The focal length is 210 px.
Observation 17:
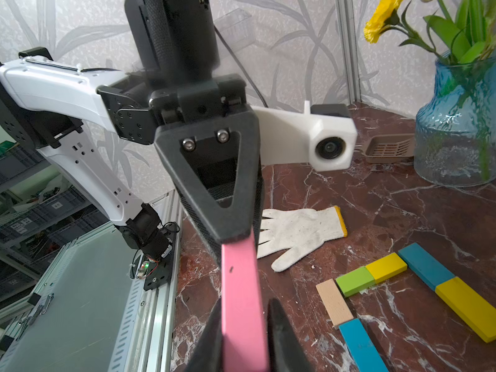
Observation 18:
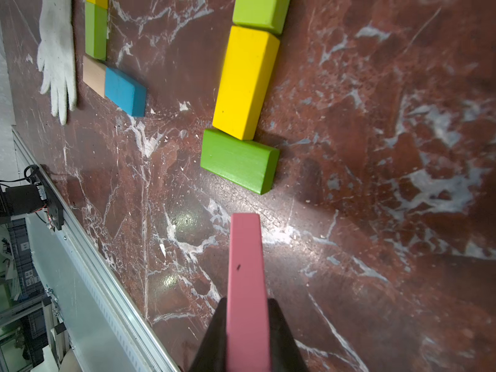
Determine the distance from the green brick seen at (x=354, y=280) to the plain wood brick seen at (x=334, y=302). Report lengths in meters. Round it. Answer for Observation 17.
approximately 0.05m

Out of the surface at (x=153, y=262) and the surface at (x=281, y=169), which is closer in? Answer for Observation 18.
the surface at (x=281, y=169)

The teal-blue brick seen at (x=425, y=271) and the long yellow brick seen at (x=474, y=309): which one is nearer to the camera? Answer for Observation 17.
the long yellow brick

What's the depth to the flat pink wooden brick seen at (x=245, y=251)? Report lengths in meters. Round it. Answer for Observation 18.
approximately 0.09m

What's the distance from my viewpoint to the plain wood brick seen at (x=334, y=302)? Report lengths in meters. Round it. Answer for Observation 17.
approximately 0.31m

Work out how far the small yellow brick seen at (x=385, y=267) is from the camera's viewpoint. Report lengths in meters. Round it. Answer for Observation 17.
approximately 0.32m

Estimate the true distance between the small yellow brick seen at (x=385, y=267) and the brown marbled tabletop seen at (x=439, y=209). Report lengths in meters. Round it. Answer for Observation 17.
approximately 0.15m

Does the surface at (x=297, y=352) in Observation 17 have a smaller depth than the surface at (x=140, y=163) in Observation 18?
yes

